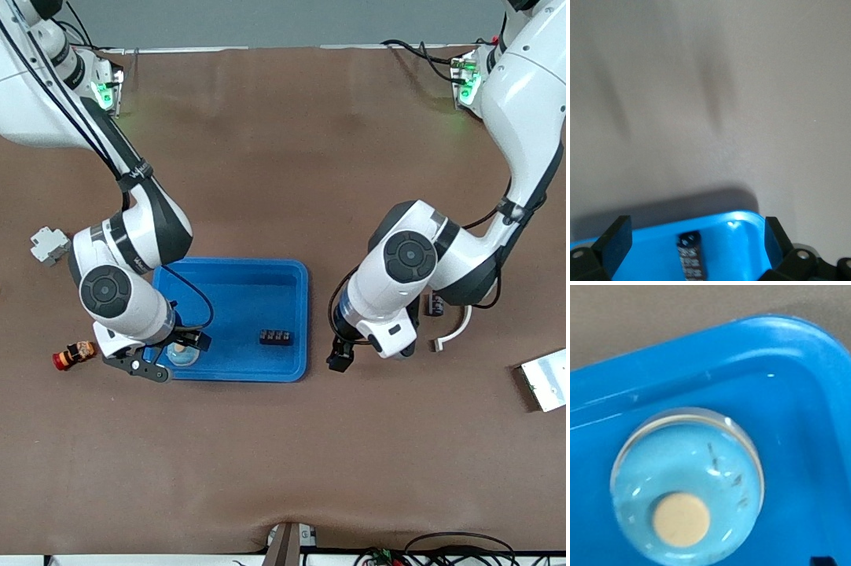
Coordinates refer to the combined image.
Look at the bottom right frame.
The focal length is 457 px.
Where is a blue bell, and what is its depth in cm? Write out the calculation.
Location: (685, 487)
Edges: (668, 411), (707, 565)
Span in pixels = √((707 − 668)² + (565 − 411)²) = 159 px
True span ≈ 6.1 cm
Depth = focal length × true span / span in pixels = 457 × 6.1 / 159 = 17.5 cm
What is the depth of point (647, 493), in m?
0.165
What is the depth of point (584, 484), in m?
0.204
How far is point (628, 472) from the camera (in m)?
0.170
